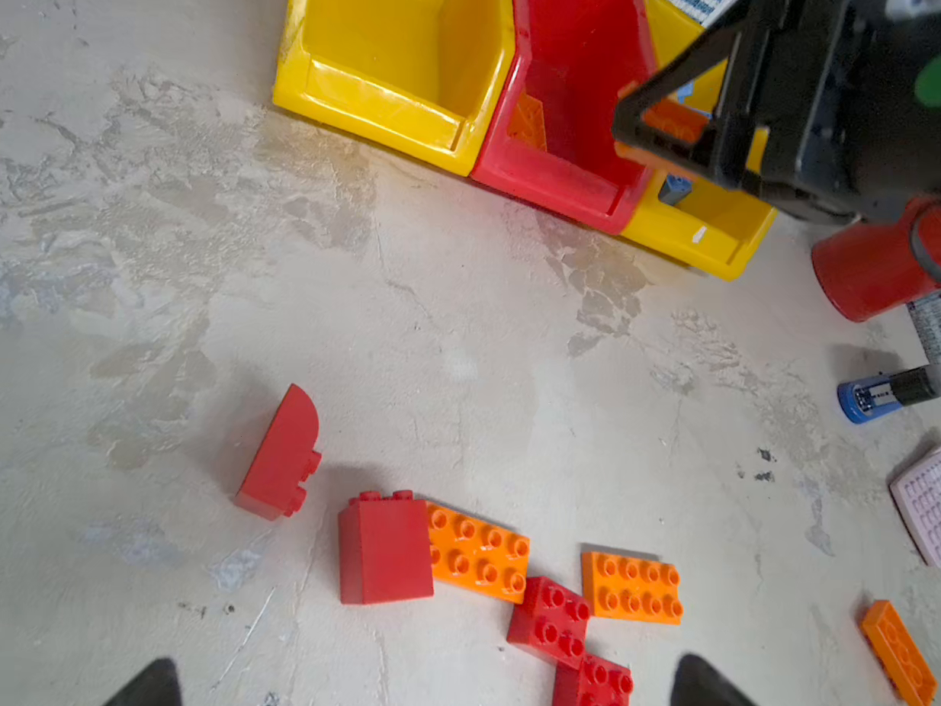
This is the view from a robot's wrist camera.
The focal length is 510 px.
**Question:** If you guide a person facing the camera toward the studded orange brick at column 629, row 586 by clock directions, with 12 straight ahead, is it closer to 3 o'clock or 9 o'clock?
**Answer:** 9 o'clock

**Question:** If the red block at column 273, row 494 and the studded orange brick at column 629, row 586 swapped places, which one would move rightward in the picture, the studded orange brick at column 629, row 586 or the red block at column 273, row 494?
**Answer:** the red block

